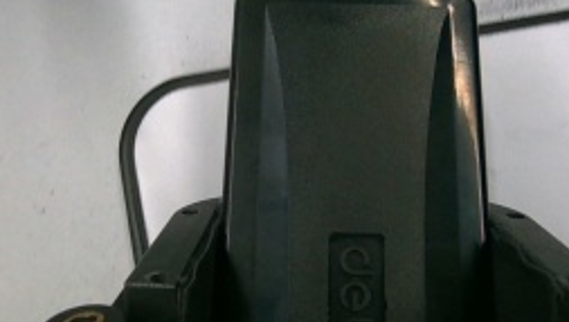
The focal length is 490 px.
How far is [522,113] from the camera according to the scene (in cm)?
12.7

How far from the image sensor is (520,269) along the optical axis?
2.70 inches

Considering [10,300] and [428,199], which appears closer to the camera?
[428,199]

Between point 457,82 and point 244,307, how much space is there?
5.2cm

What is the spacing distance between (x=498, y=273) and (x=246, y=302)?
0.040 metres

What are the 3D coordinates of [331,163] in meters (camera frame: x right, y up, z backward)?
(0.008, 0.000, -0.080)

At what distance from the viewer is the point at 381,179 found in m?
0.079

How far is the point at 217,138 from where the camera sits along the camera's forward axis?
0.122 m

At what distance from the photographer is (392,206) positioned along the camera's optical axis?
78 mm

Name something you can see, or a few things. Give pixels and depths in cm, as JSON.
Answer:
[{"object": "black box", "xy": [354, 230], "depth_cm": 7.7}]

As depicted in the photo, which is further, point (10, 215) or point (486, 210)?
point (10, 215)

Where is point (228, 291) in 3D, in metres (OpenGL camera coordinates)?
(-0.009, -0.021, -0.076)

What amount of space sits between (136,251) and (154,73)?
47 millimetres

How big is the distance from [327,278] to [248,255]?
0.013m

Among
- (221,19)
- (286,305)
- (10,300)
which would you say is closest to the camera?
(286,305)

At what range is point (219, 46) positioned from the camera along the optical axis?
0.435 ft

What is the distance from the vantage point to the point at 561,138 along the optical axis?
0.410 ft

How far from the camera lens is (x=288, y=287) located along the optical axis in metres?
0.075
